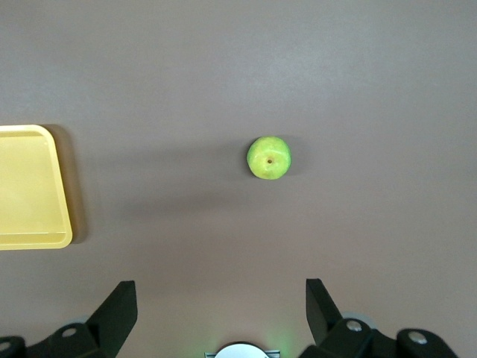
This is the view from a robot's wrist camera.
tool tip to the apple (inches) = 14.7
